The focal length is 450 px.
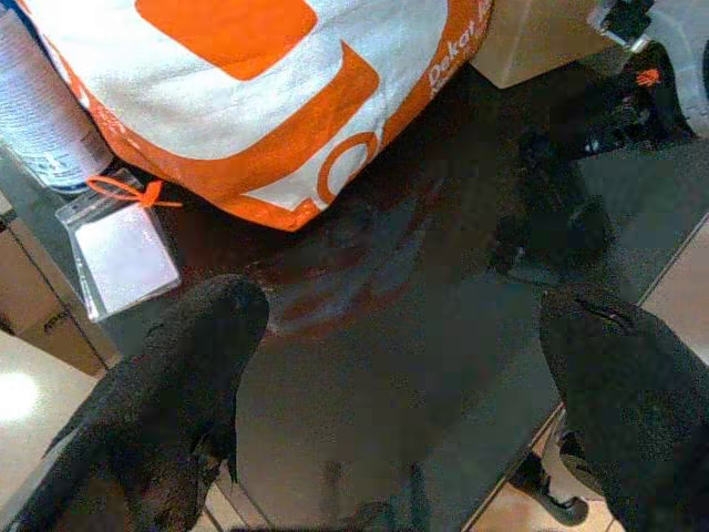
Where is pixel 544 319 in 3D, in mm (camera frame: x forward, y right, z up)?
(100, 42, -12)

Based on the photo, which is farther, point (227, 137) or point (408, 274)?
point (408, 274)

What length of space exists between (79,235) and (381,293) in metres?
0.218

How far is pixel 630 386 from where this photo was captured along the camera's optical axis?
70 millimetres

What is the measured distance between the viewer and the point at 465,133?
368 mm

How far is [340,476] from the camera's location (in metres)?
0.254

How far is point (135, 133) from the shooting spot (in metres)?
0.241

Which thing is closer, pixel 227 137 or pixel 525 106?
pixel 227 137

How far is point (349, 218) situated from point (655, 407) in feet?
0.907

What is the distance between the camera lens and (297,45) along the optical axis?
0.721 feet

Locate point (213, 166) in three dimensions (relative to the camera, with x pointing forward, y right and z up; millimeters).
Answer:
(256, -84, 56)

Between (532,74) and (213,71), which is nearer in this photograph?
(213,71)

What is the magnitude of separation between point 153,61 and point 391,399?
220 millimetres

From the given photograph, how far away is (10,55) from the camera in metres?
0.249

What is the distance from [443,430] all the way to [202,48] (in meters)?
0.239

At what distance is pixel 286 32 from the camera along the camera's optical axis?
21.2 centimetres

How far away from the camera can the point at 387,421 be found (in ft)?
0.877
